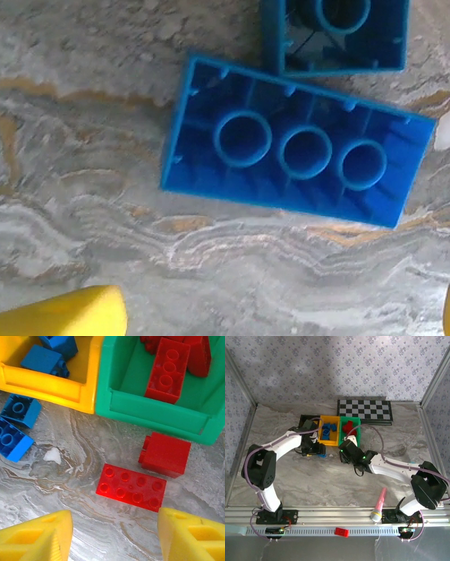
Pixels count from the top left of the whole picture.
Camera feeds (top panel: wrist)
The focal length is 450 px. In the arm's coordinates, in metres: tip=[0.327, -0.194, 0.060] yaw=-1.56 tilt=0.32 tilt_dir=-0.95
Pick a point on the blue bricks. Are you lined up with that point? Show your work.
Blue bricks: pixel (294, 146)
Where the gripper would land: (244, 218)
Offset right in the picture ≈ 0.010 m
Offset up in the picture ≈ 0.027 m
Picture right, in the arm's axes = (cos(yaw), sin(yaw)) = (cos(-1.56), sin(-1.56)) = (0.011, -1.000)
Picture up, in the arm's axes = (-sin(yaw), cos(yaw)) = (1.000, 0.011)
Move = offset right × picture right + offset up × picture up = 0.010 × (0.011, -1.000) + 0.027 × (1.000, 0.011) = (0.027, -0.010) m
Target = tip + move = (0.327, -0.194) + (0.027, -0.010) = (0.354, -0.204) m
Distance to move = √(0.027² + (-0.010)²) = 0.029 m
Lined up (within 0.02 m)? 0.029 ≥ 0.02, so no
